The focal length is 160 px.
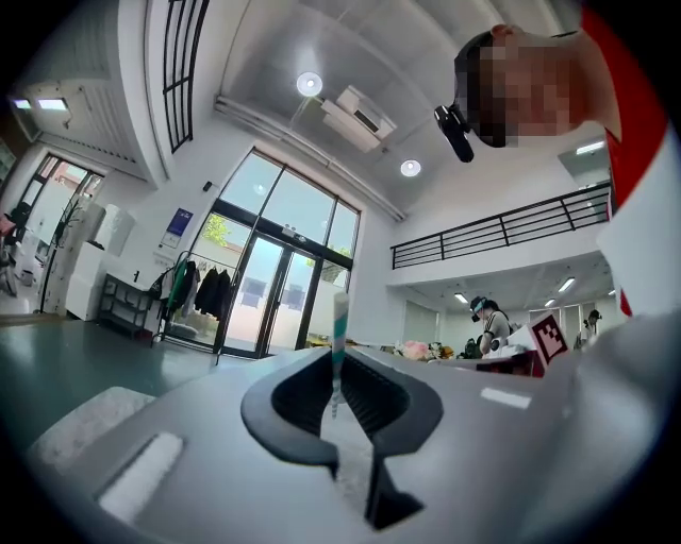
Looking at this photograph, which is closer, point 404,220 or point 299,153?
point 299,153

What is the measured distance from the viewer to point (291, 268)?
11.256 feet

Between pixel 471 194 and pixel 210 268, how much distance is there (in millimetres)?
6196

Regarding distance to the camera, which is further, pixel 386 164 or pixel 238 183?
pixel 386 164

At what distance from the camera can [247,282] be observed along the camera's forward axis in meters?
2.846

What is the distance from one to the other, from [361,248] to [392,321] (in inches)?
96.16

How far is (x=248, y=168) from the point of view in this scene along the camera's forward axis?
3.104m

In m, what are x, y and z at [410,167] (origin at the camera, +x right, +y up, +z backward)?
(1.917, 2.737, -3.630)

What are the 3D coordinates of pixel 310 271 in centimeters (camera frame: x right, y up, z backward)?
(-64.6, -3.5, -368.7)

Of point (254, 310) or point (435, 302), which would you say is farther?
point (435, 302)

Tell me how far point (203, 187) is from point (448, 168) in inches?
257.23

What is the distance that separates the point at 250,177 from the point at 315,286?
295.3cm

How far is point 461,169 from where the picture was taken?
3.687 metres

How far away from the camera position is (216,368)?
1719 millimetres

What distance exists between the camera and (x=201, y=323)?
2300 mm

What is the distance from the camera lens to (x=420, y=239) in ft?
14.061

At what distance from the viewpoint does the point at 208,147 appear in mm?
2266
